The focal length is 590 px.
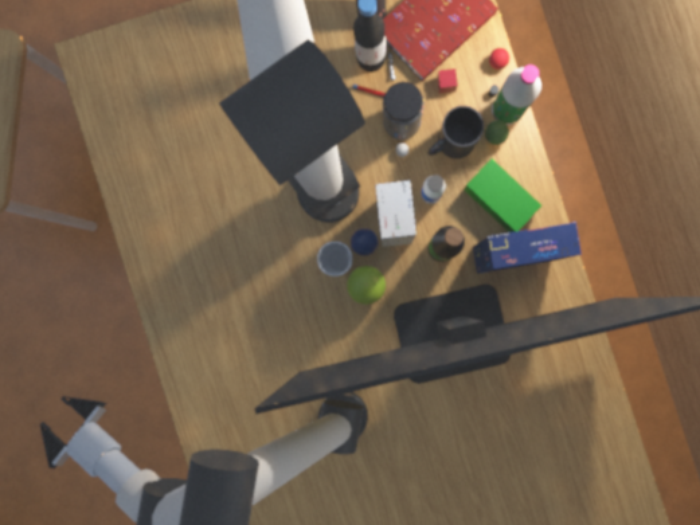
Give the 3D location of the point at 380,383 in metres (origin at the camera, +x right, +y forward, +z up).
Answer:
(0.040, 0.740, -0.152)

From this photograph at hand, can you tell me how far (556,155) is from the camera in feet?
5.978

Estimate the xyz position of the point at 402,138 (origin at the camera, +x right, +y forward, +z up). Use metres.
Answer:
(0.109, 1.227, 0.254)

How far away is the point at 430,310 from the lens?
1.207 m

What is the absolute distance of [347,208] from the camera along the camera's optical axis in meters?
1.205

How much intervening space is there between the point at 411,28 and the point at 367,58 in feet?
0.423

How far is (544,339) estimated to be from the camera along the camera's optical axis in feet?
2.432

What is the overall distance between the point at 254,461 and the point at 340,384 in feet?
0.504

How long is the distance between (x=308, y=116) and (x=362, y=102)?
730mm

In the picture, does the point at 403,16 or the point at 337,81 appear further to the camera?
the point at 403,16

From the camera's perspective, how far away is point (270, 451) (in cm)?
77.5

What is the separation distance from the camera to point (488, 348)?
0.785 metres

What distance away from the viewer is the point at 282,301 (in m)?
1.237

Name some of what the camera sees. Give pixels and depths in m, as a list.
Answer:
- book (437, 19): 1.229 m
- box (395, 214): 1.065 m
- bottle (516, 94): 1.081 m

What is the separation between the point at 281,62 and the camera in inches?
22.37

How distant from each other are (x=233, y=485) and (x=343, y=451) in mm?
457
